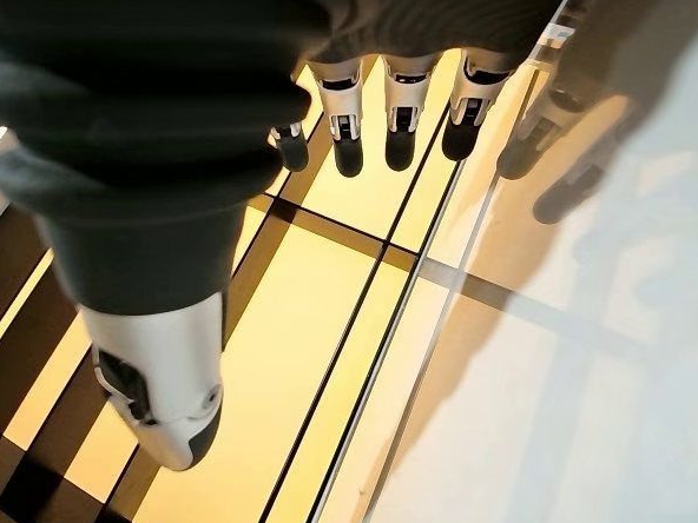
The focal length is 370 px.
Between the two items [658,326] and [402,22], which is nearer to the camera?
[402,22]

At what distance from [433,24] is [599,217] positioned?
0.12 metres

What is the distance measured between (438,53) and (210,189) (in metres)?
0.07

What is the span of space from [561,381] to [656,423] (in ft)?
0.10

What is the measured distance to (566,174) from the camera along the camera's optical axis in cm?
18.4

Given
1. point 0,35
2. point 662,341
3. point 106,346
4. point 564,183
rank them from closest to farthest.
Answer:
point 0,35
point 106,346
point 662,341
point 564,183

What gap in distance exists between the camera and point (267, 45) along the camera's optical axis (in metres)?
0.05

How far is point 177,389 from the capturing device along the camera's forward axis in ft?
0.23

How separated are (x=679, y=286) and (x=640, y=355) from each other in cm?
2.4

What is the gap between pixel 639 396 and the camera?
4.29 inches

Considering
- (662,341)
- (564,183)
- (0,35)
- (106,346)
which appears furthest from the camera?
(564,183)

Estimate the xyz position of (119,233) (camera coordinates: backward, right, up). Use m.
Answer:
(-0.055, -0.035, 0.004)

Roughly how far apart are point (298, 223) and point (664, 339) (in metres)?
0.69

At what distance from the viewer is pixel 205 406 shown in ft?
0.25

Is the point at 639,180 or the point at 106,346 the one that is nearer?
the point at 106,346

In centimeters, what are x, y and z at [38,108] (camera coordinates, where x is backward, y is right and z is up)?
(-4.6, -3.9, 1.9)

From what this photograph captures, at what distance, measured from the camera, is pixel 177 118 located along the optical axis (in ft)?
0.17

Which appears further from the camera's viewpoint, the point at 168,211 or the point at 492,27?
the point at 492,27

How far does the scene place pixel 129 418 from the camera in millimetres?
72

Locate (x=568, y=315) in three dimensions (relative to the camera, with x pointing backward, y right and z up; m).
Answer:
(-0.147, 0.084, -0.021)

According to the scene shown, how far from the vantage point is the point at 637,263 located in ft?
0.44

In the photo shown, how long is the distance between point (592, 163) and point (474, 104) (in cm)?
7.6

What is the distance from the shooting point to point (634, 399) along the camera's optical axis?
0.11 m
